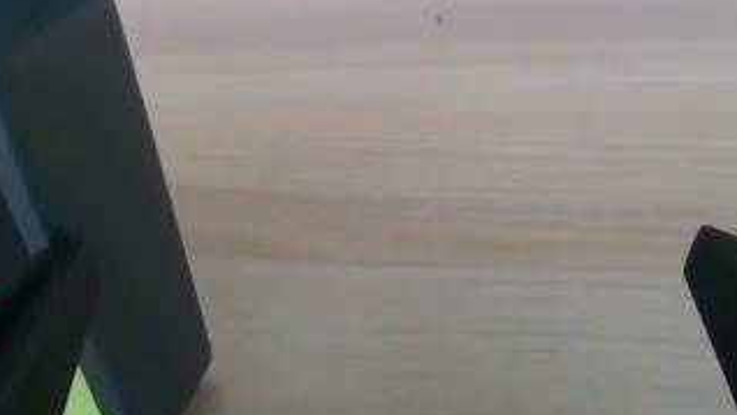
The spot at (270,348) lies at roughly 19 cm from the camera.
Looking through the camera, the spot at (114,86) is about 14 cm away.
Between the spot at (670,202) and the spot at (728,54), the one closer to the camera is the spot at (670,202).
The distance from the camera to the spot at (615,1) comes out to 37 cm.
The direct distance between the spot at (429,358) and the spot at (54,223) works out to 10 cm.
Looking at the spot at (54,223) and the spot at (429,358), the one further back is the spot at (429,358).
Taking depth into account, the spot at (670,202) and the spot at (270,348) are 13 cm apart.
